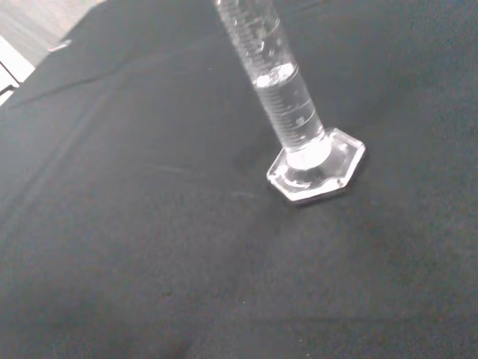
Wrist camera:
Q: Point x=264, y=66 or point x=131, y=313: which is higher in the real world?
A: Point x=264, y=66.
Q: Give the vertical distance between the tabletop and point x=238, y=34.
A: Roughly 10.2 cm.
